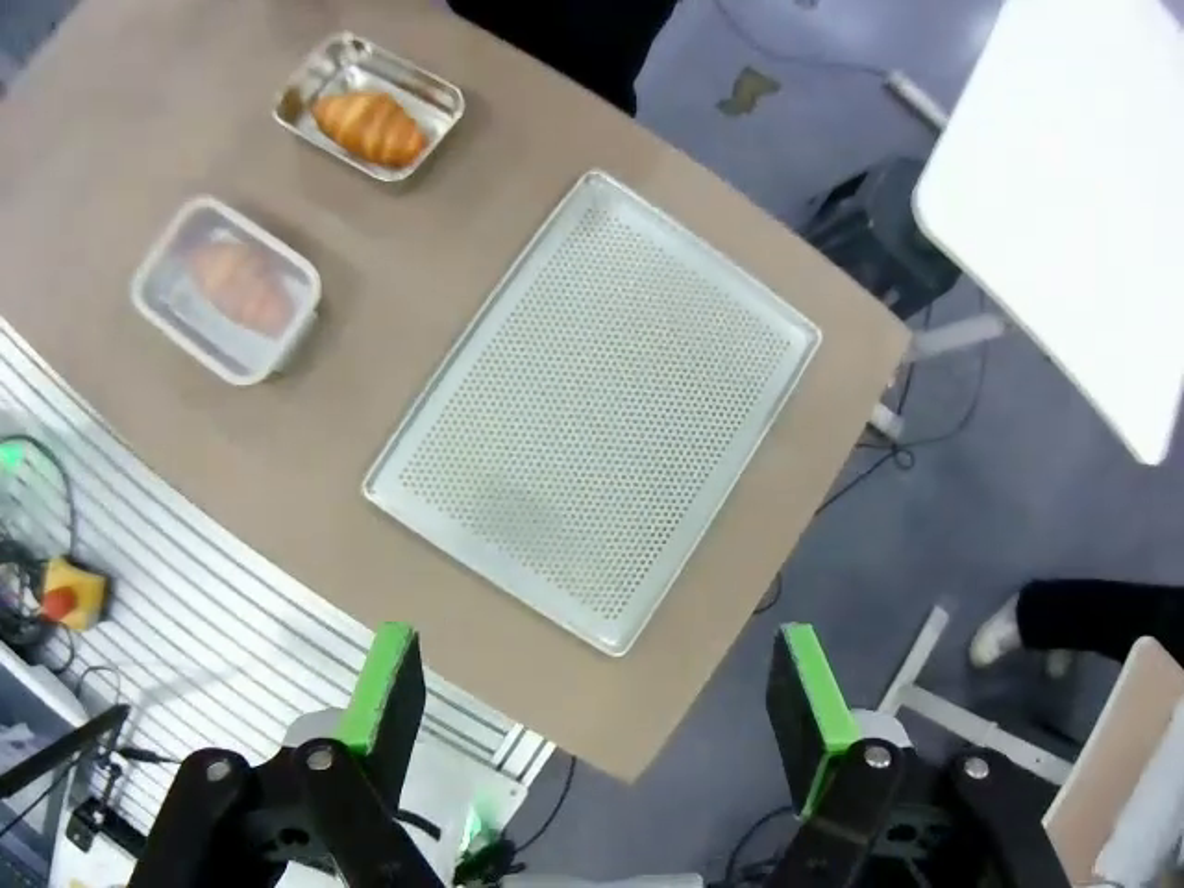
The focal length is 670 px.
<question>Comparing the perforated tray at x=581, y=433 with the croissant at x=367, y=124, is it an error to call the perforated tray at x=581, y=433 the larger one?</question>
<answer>No</answer>
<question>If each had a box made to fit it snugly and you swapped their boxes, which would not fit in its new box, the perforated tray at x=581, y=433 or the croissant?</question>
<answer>The perforated tray</answer>
